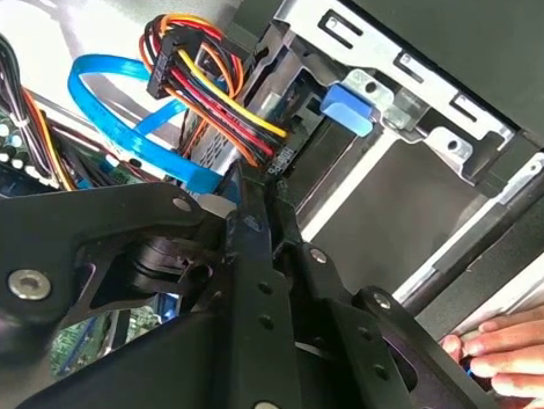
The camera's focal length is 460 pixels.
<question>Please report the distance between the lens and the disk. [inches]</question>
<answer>5.5 inches</answer>
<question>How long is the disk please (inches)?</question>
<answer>0.7 inches</answer>
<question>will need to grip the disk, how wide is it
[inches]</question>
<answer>0.4 inches</answer>
